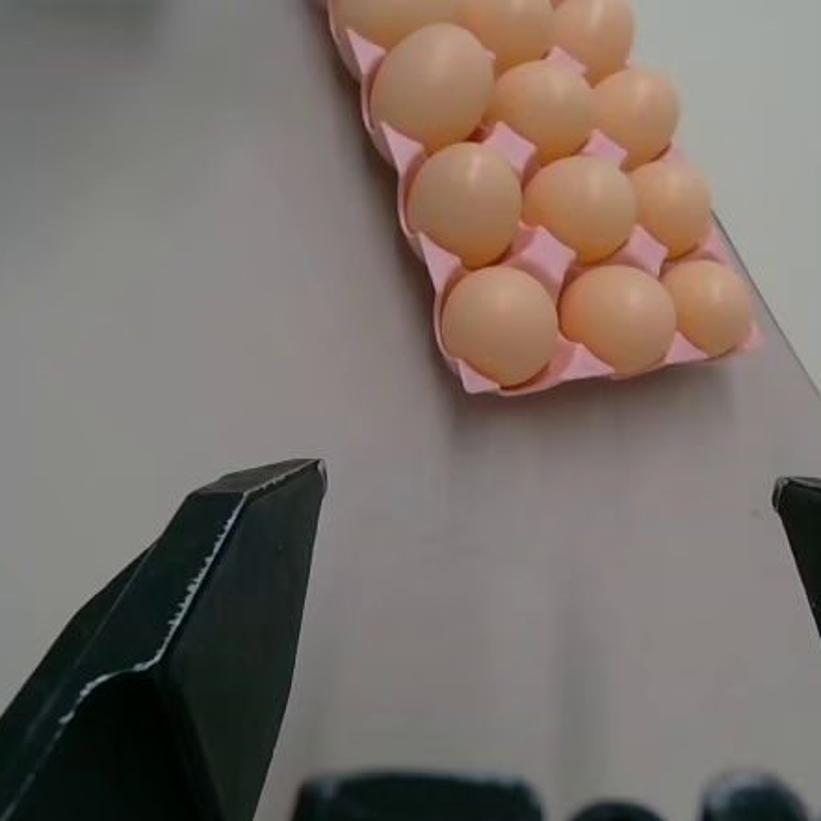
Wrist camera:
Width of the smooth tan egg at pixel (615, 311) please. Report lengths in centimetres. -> 4.0 centimetres
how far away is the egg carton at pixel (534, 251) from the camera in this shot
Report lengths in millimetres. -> 259 millimetres
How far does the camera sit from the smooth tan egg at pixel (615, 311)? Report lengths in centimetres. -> 25.5 centimetres
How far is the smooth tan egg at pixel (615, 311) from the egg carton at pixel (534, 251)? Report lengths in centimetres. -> 3.6 centimetres
